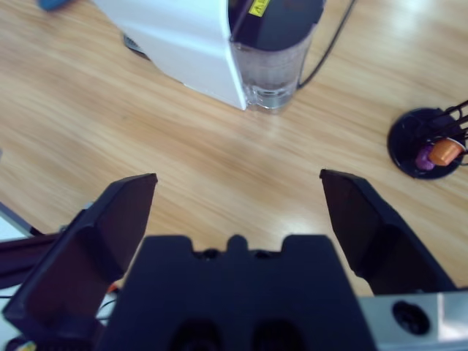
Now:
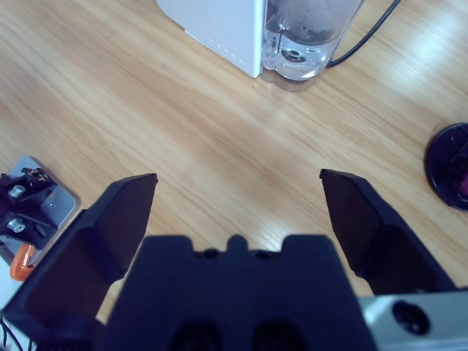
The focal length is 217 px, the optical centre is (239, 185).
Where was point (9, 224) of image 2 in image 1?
hidden
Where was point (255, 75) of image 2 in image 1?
[244, 108]
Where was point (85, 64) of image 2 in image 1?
[115, 125]
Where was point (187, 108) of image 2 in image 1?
[198, 143]
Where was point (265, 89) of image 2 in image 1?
[253, 117]
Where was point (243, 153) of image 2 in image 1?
[246, 169]
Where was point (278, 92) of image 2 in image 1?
[264, 117]
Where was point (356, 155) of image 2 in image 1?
[333, 153]
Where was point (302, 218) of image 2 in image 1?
[300, 209]
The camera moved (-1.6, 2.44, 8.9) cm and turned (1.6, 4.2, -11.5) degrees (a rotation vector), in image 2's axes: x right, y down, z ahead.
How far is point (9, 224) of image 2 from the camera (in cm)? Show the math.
In image 1: hidden, so can't triangulate
Estimated depth ~ 24.6 cm
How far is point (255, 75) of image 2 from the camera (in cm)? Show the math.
In image 1: (244, 108)
Lens distortion: small
Corrected for the turn = (244, 108) rotated by (-1.6, -4.2, 11.5) degrees = (243, 116)
Parallax in y = 116 - 75 = 41 px
Pixels from centre = 116 - 185 = -69 px
Depth = (focal length * move down - pixels from centre * move ahead) / parallax = (217 * 2.44 - (-69) * 8.9) / 41 = (529.48 - (-614.1)) / 41 = 1143.58 / 41 = 27.9 cm
